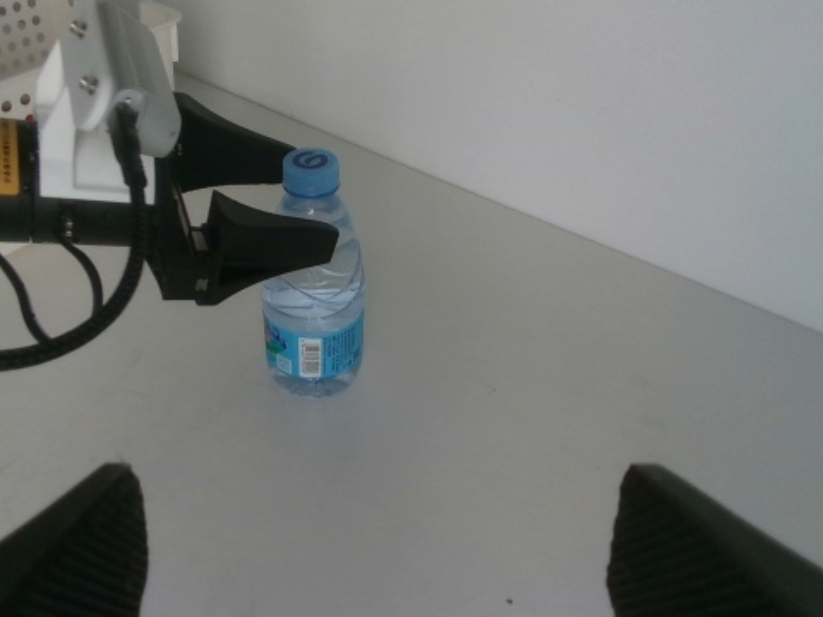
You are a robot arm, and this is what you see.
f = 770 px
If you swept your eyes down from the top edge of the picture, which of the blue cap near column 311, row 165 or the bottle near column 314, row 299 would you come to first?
the blue cap

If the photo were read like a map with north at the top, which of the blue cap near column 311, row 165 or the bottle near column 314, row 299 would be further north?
the blue cap

